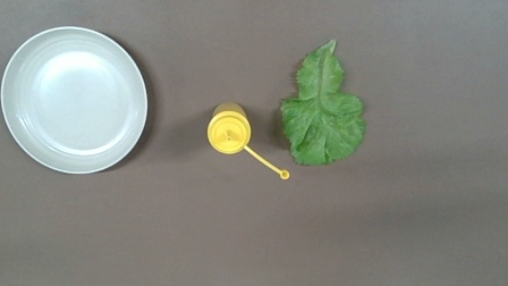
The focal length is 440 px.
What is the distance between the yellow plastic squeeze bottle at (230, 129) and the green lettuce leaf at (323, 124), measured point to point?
About 19.1 centimetres.
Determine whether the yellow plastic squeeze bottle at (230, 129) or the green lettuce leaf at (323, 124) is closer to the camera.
The yellow plastic squeeze bottle.
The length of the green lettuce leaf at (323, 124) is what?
About 13.8 centimetres.
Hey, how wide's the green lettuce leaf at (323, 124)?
About 9.7 centimetres.
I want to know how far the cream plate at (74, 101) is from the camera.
About 60.9 centimetres.
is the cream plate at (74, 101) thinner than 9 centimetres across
No.
